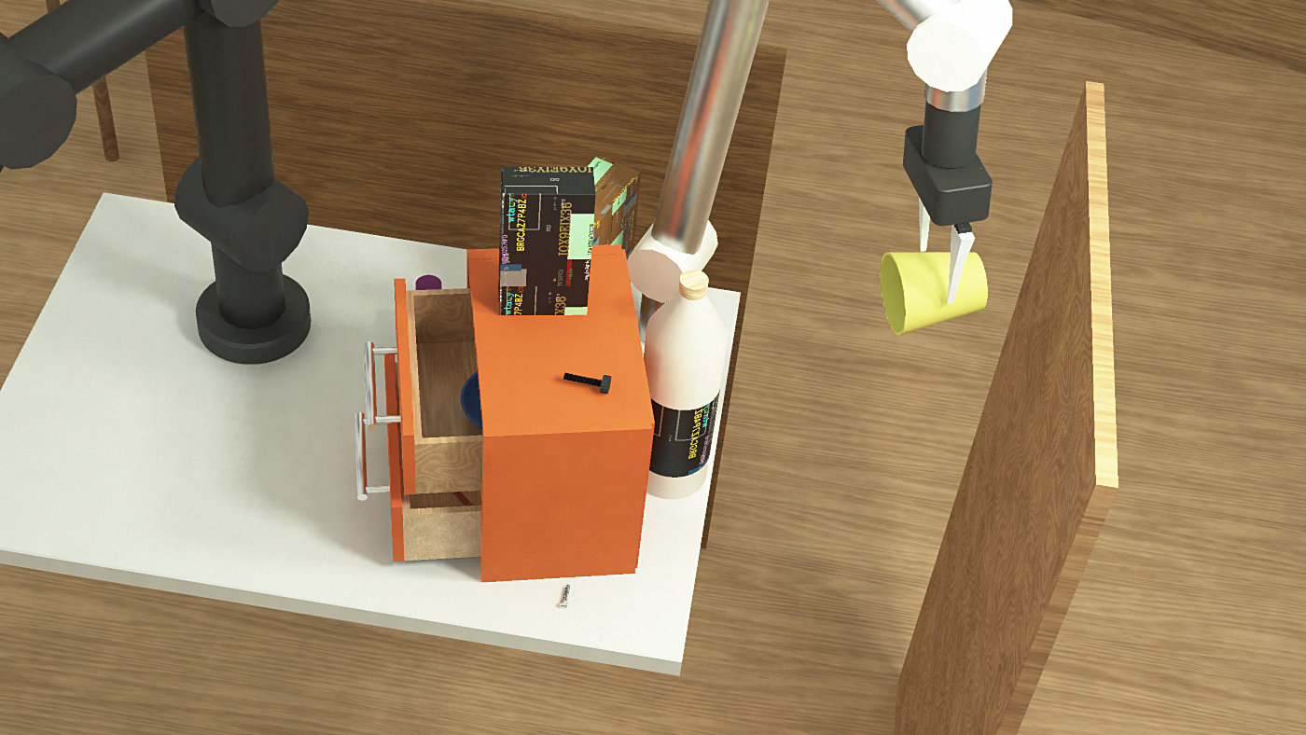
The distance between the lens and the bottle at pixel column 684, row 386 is 2.01m.
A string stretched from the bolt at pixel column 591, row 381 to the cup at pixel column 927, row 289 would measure 0.37m.
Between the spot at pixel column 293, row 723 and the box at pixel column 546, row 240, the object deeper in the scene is the spot at pixel column 293, row 723.
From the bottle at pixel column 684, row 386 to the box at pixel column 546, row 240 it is 0.23m.
